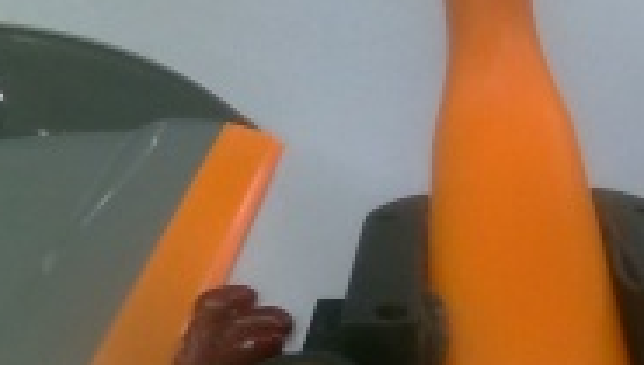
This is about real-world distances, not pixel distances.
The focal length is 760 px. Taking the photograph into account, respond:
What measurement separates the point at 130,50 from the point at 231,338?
139 mm

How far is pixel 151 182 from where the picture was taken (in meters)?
0.214

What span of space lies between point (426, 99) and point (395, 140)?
0.072ft

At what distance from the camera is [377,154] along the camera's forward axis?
0.213m

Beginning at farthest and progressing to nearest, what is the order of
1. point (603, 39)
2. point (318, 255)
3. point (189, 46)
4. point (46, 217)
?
point (189, 46) > point (603, 39) > point (46, 217) > point (318, 255)

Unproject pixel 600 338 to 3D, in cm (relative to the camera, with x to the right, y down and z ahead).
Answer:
(3.0, 1.7, 7.7)

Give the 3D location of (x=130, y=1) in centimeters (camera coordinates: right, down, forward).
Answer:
(-7.0, -6.7, 29.9)

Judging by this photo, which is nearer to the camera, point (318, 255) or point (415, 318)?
point (415, 318)

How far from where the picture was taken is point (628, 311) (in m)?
0.079

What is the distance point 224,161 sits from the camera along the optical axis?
0.710 feet

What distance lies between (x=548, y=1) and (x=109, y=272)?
6.98 inches

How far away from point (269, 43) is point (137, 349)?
130 mm

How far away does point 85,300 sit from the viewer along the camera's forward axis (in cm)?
18.4

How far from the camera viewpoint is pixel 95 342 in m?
0.174

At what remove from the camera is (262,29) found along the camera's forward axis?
0.274m

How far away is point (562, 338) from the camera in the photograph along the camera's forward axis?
7.7 cm

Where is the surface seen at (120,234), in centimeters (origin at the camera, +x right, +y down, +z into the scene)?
(-4.9, 1.3, 19.9)

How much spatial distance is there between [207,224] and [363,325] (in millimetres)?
125

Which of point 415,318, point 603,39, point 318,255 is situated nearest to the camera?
point 415,318

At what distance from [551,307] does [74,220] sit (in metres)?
0.154

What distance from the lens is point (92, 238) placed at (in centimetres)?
20.0

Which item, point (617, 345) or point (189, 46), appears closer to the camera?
point (617, 345)

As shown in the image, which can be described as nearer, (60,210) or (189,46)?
(60,210)
